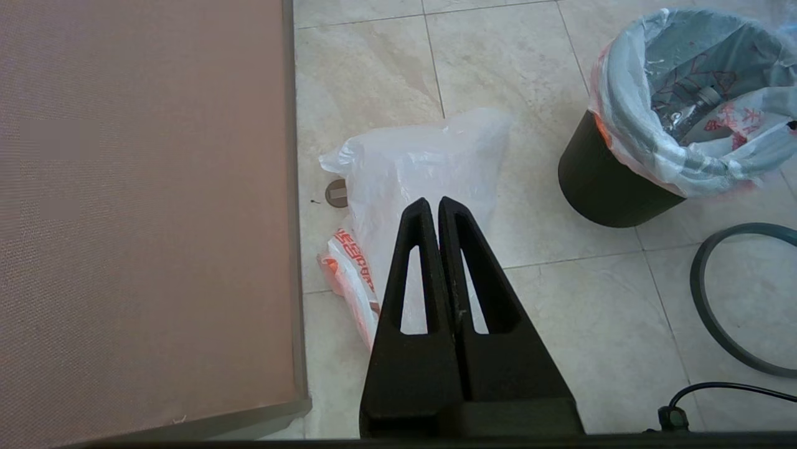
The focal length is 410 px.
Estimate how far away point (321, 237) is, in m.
0.729
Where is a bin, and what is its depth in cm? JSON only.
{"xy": [598, 193], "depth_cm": 66.3}
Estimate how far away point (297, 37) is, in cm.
92.5
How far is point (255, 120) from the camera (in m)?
0.590
